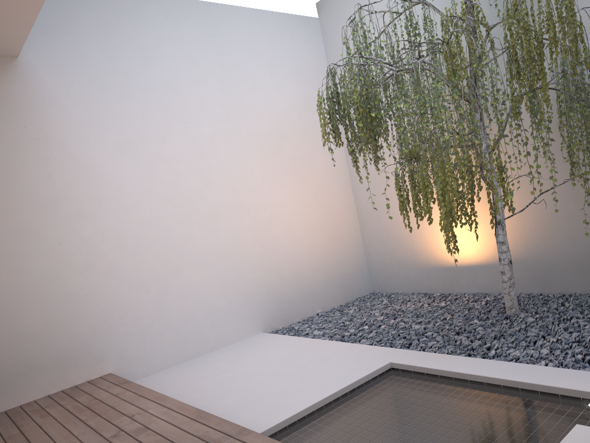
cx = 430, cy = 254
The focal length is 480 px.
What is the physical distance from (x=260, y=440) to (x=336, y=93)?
214 cm

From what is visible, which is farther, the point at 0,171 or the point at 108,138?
the point at 108,138

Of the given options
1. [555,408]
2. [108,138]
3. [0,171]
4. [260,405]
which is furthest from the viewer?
[108,138]

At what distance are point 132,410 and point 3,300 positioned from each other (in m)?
1.48

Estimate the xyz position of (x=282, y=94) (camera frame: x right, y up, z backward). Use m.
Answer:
(-1.61, 1.68, -5.10)

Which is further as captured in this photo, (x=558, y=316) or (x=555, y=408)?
(x=558, y=316)

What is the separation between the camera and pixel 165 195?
4232 millimetres

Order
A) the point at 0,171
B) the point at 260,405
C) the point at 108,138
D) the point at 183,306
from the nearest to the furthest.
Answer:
the point at 260,405 < the point at 0,171 < the point at 108,138 < the point at 183,306

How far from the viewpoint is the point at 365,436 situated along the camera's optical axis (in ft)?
7.90

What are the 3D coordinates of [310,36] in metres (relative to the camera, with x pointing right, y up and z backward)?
(-1.39, 2.43, -5.40)

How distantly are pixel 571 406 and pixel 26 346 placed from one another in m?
3.79

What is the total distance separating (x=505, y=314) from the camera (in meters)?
3.92

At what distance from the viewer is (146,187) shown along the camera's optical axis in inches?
162

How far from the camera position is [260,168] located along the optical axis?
4.89 m

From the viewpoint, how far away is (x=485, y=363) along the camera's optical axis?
2.91m

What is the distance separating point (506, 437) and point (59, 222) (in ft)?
12.1

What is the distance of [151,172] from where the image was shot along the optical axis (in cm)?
415

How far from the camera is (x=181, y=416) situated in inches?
104

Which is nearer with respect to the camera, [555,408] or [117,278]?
[555,408]

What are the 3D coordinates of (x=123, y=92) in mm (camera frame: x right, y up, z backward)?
(-2585, 1345, -4020)

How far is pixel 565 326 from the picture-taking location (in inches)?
133

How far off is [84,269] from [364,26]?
3.41 m

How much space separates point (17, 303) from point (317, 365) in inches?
86.9
